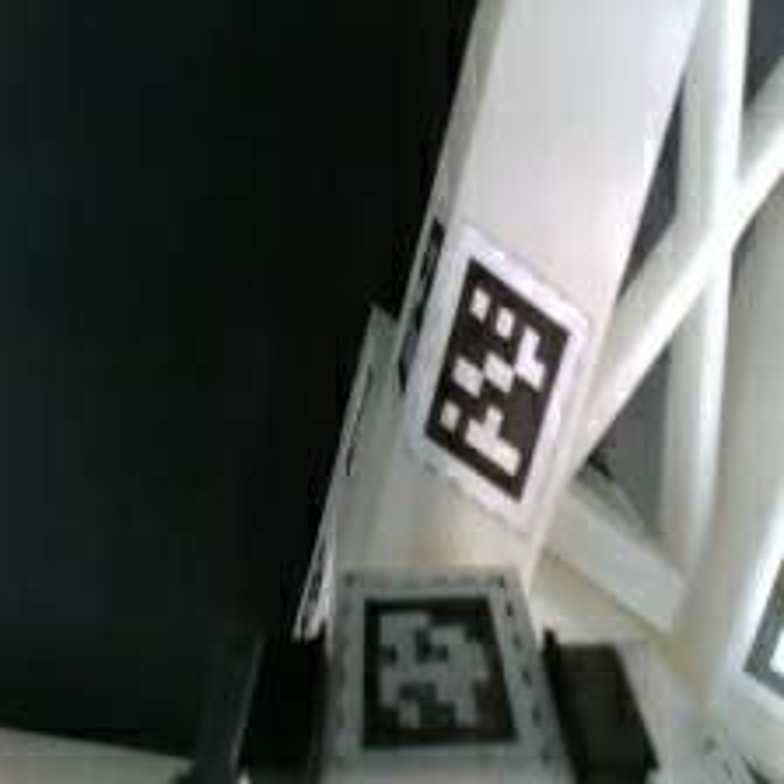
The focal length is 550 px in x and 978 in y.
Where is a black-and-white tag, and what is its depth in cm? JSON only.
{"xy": [495, 376], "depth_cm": 9.4}
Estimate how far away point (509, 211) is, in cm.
9.0
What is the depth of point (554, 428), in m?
0.096
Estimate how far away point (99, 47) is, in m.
0.179
